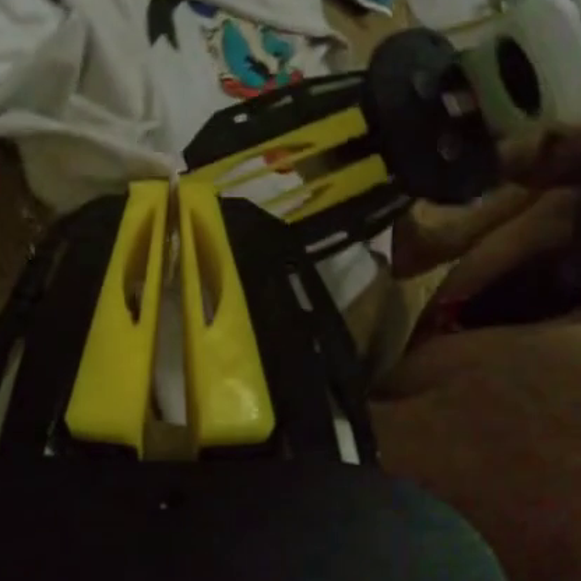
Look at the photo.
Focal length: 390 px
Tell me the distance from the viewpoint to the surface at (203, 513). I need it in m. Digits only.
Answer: 0.052
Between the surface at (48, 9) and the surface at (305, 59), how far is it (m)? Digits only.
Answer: 0.473
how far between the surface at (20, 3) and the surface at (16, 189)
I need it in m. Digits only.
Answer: 0.142
